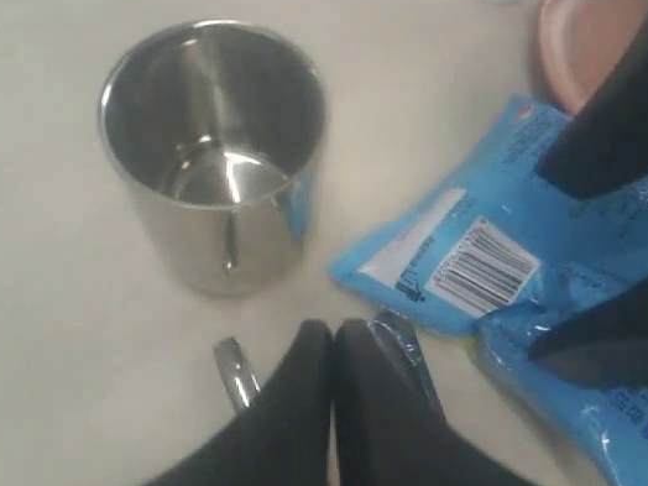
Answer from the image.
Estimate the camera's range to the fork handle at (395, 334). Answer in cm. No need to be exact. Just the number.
23

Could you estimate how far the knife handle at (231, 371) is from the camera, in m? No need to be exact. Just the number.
0.22

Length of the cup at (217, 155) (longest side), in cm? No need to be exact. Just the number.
9

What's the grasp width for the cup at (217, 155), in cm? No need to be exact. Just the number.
6

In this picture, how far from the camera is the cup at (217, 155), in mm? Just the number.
237

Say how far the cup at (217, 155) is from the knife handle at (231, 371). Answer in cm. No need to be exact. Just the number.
8

